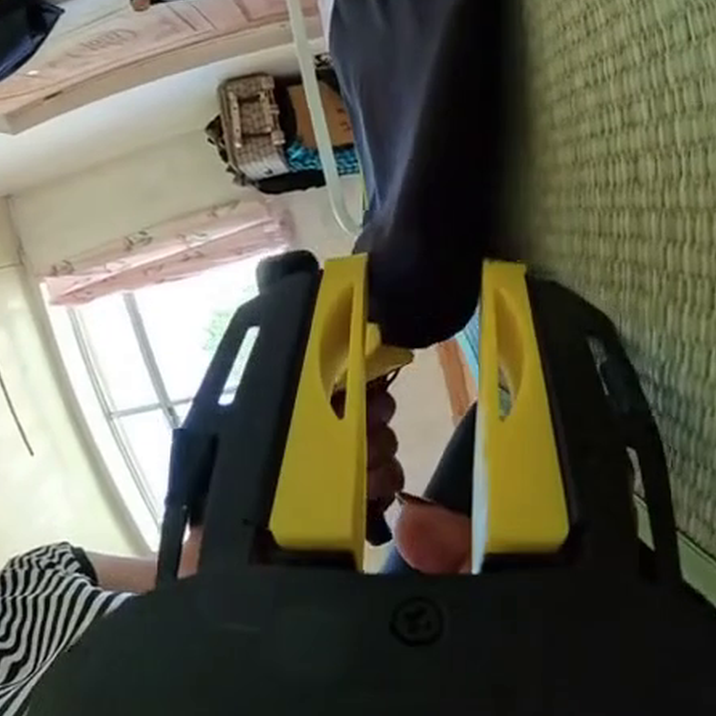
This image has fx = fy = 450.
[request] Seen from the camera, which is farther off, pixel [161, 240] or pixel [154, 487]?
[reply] pixel [154, 487]
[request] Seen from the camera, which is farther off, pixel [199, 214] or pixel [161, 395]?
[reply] pixel [161, 395]
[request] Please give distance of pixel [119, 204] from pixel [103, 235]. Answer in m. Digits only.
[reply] 0.29
